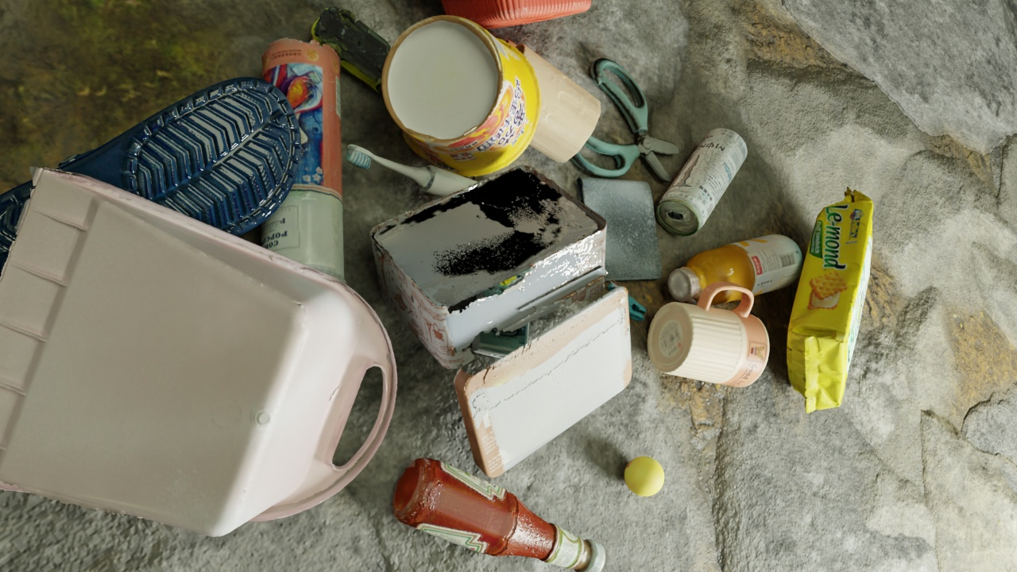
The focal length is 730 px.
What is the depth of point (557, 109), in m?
0.741
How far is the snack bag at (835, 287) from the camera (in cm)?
89.6
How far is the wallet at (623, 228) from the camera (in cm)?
82.6
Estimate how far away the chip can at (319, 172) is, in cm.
63.0
